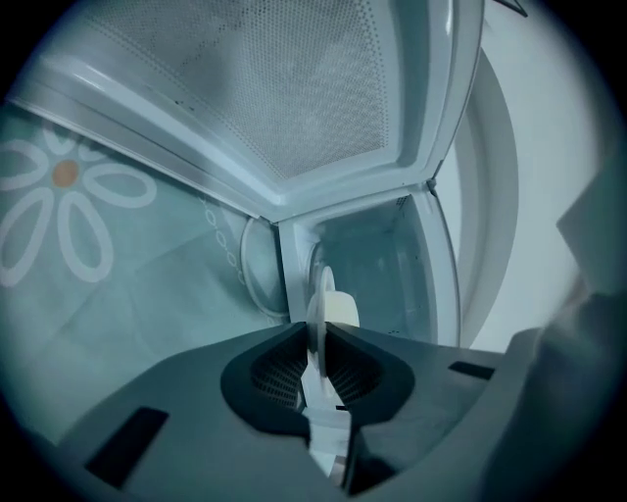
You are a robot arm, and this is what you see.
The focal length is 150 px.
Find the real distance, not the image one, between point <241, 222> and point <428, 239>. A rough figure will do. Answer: ~0.25 m
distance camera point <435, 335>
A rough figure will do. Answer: ~0.15 m
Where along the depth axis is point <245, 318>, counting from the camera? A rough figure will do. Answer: ~0.17 m
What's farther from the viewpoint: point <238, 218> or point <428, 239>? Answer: Point <238, 218>
